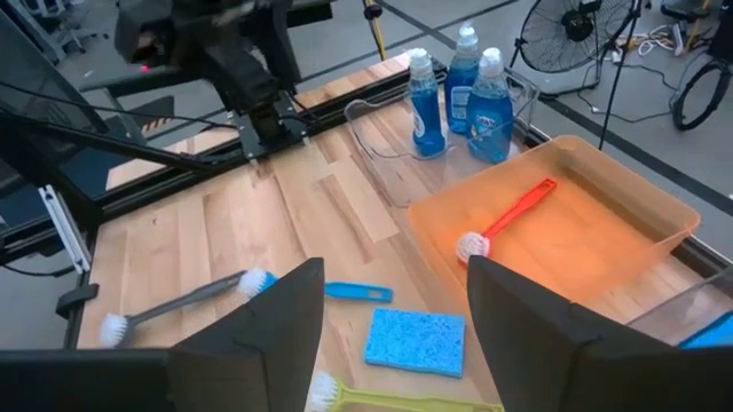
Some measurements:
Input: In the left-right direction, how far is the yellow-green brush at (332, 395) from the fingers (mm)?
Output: Left 41 millimetres
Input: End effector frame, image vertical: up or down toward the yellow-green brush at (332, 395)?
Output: Down
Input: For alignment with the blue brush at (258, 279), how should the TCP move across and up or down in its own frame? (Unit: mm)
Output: Left 146 millimetres / down 198 millimetres
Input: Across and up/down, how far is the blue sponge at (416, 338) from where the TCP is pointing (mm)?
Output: Right 47 millimetres / down 217 millimetres
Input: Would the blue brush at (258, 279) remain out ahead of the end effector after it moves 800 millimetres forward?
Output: No
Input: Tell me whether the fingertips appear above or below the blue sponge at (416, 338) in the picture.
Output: Above
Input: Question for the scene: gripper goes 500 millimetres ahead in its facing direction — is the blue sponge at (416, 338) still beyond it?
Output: No
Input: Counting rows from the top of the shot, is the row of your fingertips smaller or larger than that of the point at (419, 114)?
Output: Larger
